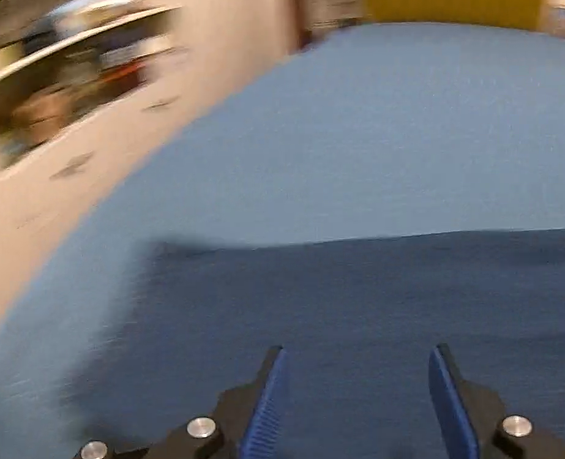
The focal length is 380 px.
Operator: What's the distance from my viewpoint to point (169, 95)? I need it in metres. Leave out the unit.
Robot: 1.567
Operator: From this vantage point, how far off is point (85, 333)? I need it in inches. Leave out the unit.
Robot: 10.1
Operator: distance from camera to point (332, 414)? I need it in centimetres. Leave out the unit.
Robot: 16.4
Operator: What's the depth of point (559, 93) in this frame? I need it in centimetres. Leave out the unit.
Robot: 49.4
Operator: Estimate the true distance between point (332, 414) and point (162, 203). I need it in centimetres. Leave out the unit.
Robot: 29.1
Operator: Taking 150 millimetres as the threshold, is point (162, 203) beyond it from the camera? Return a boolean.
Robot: True
